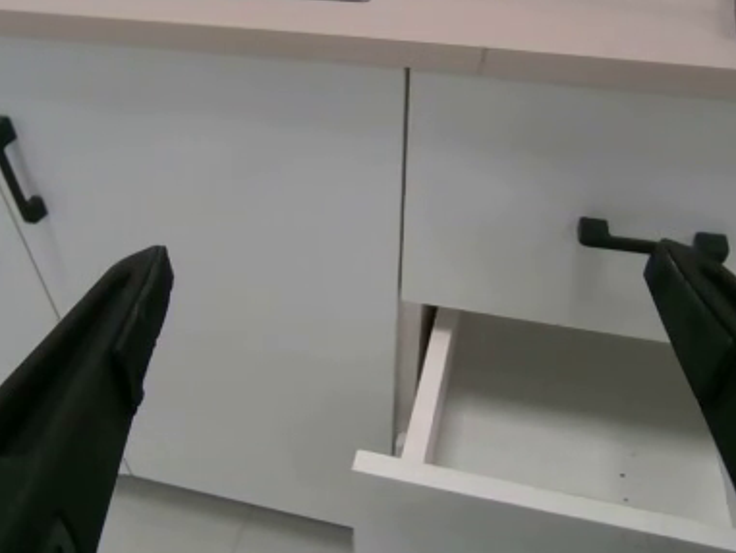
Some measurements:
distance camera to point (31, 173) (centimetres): 58
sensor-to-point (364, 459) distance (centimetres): 45
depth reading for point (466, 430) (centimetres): 67
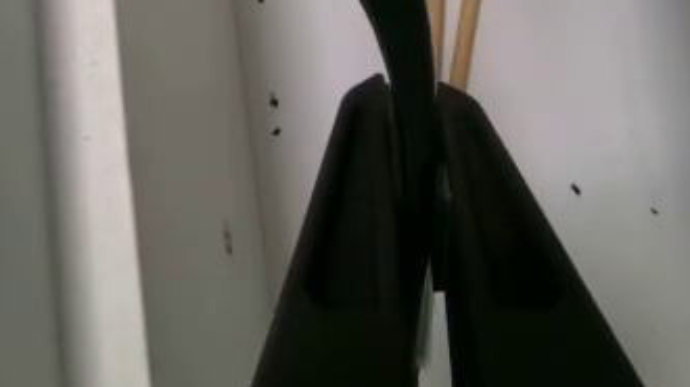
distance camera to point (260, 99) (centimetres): 28
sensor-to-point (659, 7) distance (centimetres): 26
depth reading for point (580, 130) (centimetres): 27
